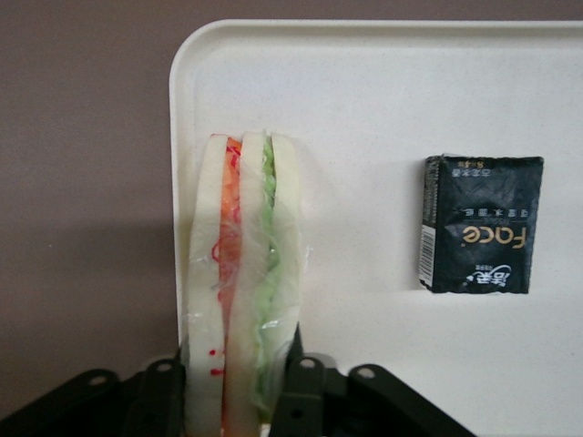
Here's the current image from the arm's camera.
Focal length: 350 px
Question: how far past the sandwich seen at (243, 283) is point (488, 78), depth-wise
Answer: 2.5 inches

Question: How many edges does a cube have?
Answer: Twelve

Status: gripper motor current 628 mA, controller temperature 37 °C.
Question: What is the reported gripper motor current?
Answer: 628 mA

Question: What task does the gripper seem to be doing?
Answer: It seems to be grasping or placing a wrapped sandwich on the tray.

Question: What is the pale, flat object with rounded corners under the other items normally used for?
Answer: Carrying or holding items

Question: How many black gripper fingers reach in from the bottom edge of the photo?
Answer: Two

